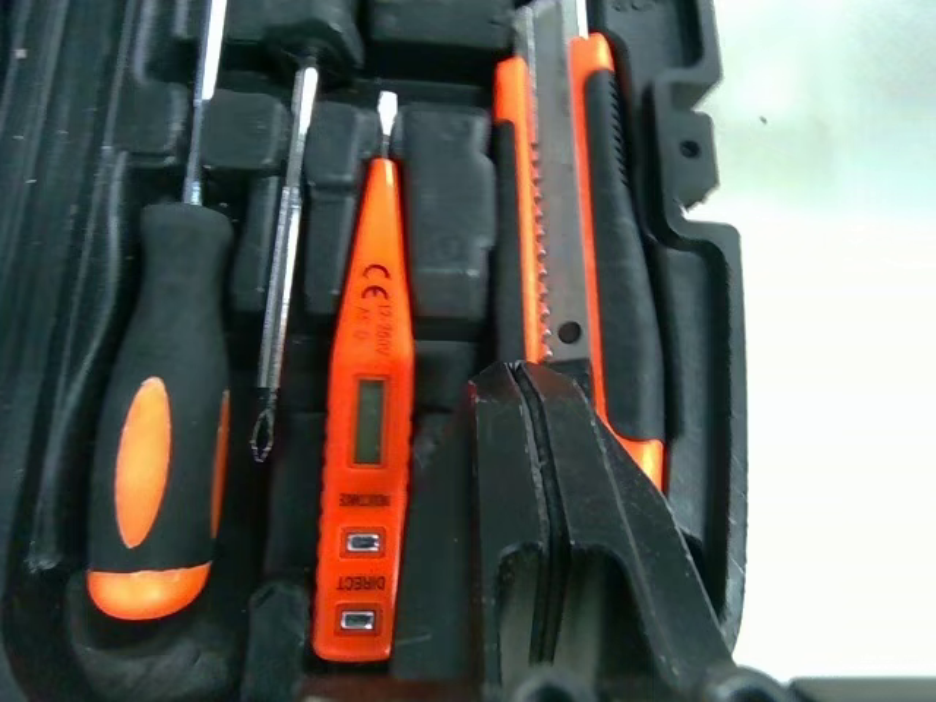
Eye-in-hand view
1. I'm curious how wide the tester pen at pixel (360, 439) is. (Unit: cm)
Maybe 1.7 cm.
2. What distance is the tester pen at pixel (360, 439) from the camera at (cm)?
Close to 11.5 cm.
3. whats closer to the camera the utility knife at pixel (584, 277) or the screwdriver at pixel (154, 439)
The screwdriver sits closer.
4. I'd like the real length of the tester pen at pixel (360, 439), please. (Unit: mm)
Probably 127 mm.
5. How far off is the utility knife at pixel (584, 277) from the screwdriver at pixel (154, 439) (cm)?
Around 9.3 cm, point to point.
